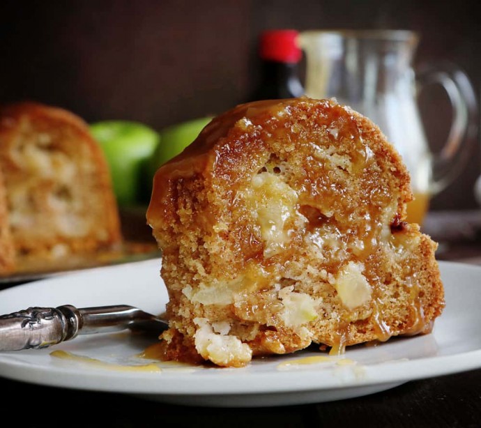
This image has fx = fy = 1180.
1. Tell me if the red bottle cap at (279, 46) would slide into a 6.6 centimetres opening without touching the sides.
Yep
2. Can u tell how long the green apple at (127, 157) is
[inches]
2.6 inches
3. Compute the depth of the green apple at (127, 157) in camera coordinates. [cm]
90.3 centimetres
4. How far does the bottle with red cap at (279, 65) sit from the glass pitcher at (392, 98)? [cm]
13.6 centimetres
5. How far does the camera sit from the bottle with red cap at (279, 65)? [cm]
94.2 centimetres
